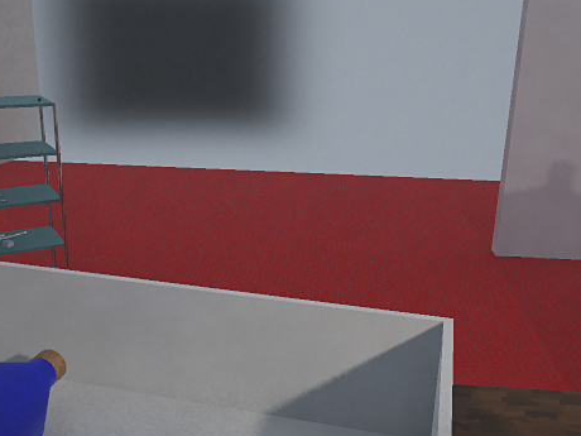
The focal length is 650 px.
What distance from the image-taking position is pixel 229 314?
58.9 centimetres

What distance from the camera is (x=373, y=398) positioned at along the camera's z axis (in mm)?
578

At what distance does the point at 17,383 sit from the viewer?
1.657ft

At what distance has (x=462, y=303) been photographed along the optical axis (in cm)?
279.8

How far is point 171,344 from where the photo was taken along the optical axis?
2.011 ft

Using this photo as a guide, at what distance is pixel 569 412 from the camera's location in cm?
63.2

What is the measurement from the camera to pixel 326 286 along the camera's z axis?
9.653 feet

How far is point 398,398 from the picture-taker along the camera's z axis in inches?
22.50
